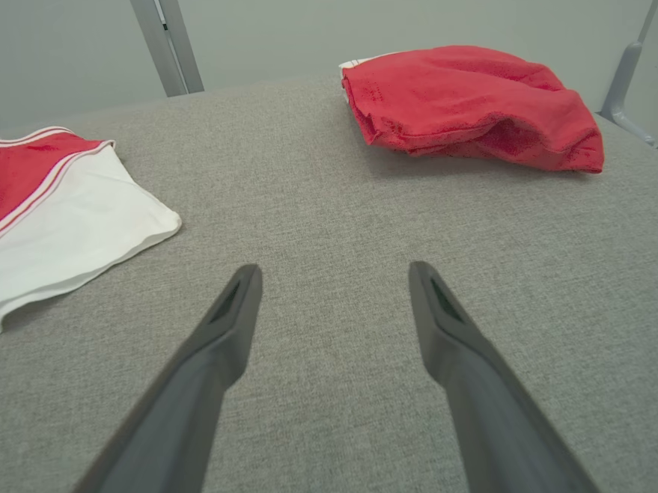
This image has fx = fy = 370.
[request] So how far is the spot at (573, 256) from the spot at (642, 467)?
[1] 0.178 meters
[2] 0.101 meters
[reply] 2
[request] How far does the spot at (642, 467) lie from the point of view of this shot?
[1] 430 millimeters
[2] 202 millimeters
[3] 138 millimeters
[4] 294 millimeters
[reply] 3
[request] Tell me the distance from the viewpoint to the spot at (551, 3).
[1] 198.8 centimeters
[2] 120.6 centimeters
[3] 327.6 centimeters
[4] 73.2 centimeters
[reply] 4
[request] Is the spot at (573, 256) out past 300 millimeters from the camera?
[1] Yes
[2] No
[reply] 2
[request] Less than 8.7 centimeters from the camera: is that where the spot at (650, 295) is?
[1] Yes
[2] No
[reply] 2
